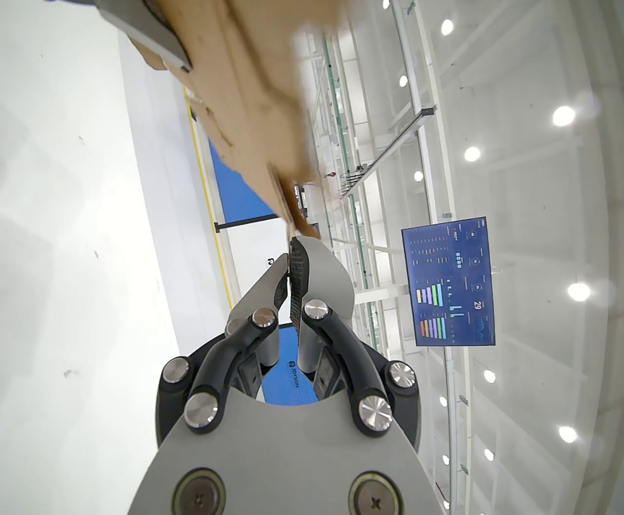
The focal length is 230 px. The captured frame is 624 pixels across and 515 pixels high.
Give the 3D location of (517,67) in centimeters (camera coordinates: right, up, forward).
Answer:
(286.6, 235.8, 264.7)

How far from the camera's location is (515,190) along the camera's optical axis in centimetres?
300.7

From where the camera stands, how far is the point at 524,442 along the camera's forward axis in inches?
130.09

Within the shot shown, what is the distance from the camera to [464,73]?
335.9cm

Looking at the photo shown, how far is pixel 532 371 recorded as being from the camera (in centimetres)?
310.1

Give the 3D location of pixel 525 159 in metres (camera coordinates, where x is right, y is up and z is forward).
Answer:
(3.016, 1.193, 2.816)

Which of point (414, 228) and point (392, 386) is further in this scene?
point (414, 228)

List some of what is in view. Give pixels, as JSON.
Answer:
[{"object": "carton", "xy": [243, 97]}]

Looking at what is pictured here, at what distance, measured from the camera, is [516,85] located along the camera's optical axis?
2719 mm

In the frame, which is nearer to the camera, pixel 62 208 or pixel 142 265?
pixel 62 208

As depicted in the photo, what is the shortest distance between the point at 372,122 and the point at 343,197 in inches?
70.23

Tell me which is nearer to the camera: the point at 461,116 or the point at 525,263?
the point at 525,263

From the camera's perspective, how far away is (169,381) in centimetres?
7.0

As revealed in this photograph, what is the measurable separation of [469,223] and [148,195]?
10.656 ft

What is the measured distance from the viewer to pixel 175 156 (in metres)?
2.169

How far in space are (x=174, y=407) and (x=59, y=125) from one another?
43.2cm

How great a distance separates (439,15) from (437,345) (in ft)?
16.767

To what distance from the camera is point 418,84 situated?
12.992 feet
